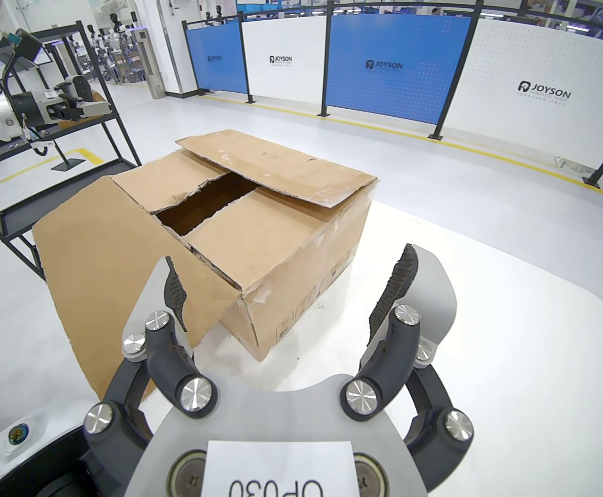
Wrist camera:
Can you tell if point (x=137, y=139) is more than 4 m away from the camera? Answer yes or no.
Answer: No.
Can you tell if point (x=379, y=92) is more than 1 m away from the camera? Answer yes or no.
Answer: Yes.
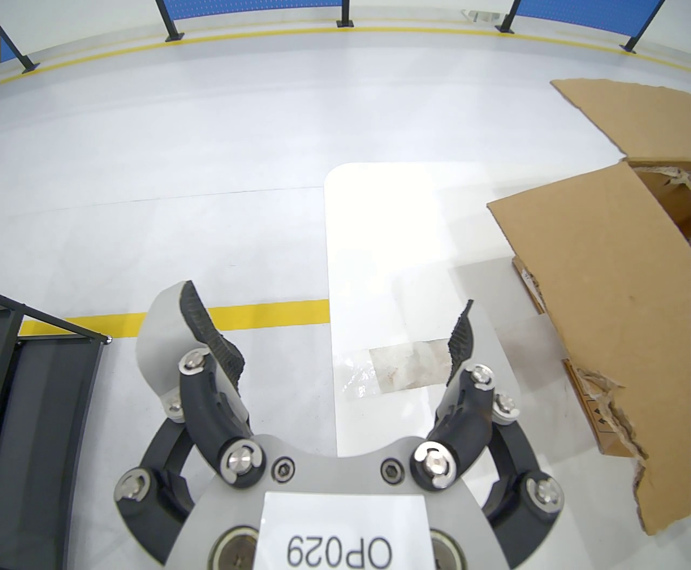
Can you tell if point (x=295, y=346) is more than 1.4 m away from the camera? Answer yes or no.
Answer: No.
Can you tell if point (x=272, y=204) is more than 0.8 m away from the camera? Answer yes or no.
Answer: Yes.
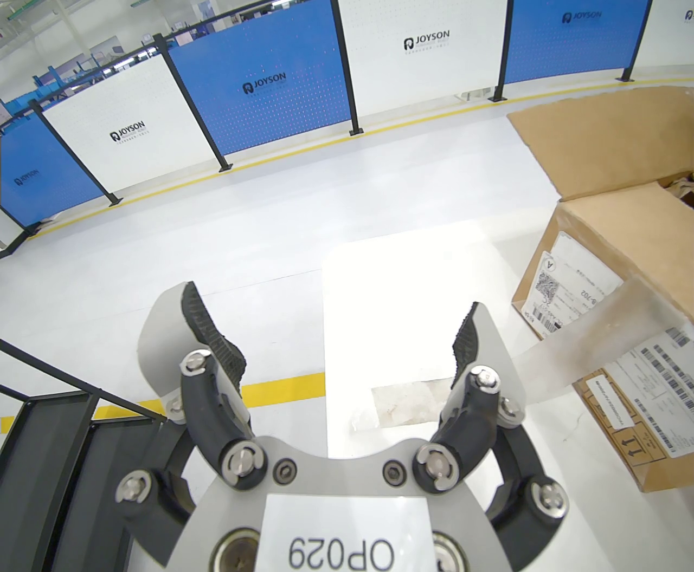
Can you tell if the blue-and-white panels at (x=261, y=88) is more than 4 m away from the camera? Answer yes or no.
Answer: No.
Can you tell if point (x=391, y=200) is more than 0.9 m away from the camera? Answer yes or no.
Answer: Yes.
